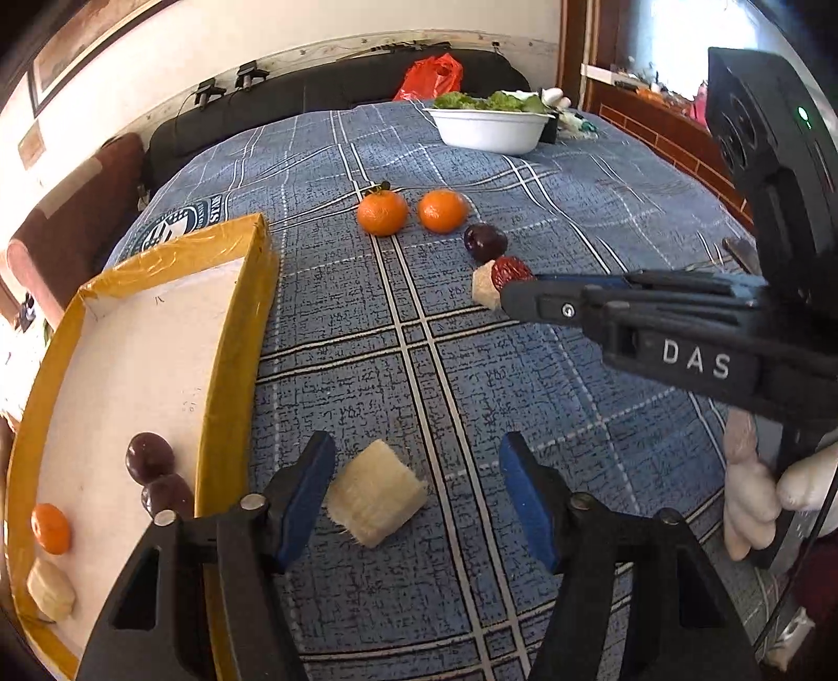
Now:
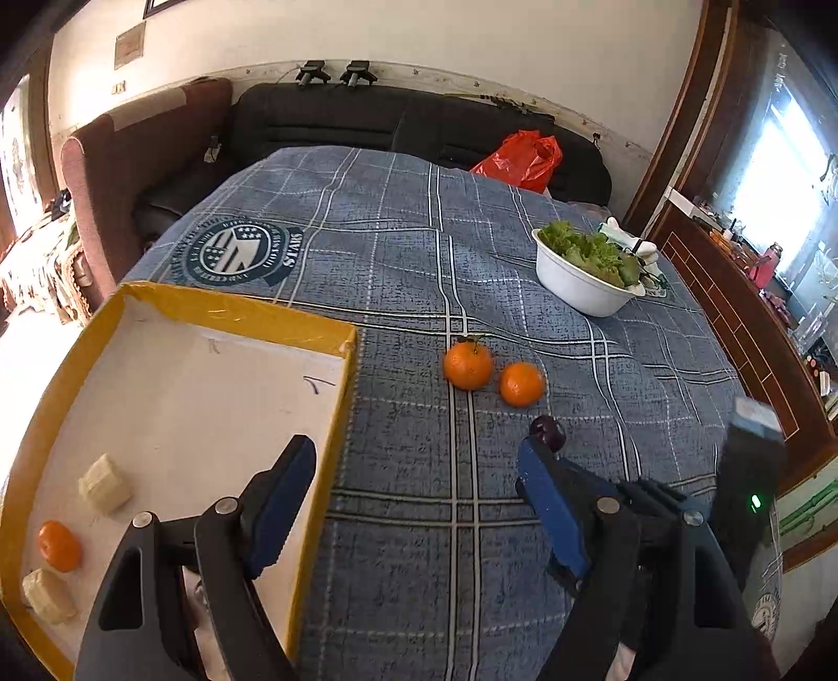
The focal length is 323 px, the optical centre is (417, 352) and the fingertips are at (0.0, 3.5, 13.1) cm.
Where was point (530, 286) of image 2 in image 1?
[436, 148]
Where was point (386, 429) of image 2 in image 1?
[314, 289]
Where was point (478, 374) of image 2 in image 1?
[390, 212]
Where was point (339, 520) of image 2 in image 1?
[277, 381]
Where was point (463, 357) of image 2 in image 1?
[370, 203]
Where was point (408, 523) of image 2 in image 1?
[351, 360]
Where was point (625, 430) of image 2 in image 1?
[582, 228]
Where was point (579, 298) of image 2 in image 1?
[487, 140]
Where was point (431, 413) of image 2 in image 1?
[356, 262]
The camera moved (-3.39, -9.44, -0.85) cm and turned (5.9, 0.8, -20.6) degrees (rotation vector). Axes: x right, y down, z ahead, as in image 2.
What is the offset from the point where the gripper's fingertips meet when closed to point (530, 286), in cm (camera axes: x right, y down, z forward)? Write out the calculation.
Match in image 1: (436, 148)
Lens distortion: too large to triangulate
Estimated depth ~ 31.6 cm
Right of the camera ~ 11.8 cm
Down from the camera ~ -6.9 cm
Offset = (right, down, depth) - fingertips = (11.8, -6.9, 31.6) - (0.0, 3.5, 13.1) = (11.8, -10.4, 18.5) cm
Would the fingertips close on that exact spot? no
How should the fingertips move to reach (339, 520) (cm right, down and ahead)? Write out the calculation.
Match in image 1: (277, 381)
Lens distortion: too large to triangulate
Estimated depth ~ 16.6 cm
Right of the camera ~ -4.6 cm
Down from the camera ~ 9.8 cm
Offset = (right, down, depth) - fingertips = (-4.6, 9.8, 16.6) - (0.0, 3.5, 13.1) = (-4.6, 6.3, 3.5) cm
Would the fingertips close on that exact spot? no
